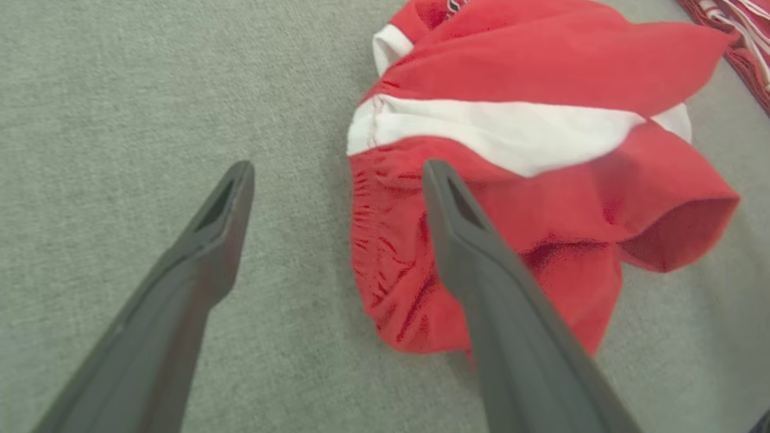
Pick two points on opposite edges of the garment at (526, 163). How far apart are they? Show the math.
True size ≈ 15.1 cm
Edges: (349, 162), (711, 165)
Apparent size = √((711 − 349)² + (165 − 162)²) = 362 px
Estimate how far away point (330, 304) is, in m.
0.166
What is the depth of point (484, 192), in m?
0.159
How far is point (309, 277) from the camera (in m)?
0.168
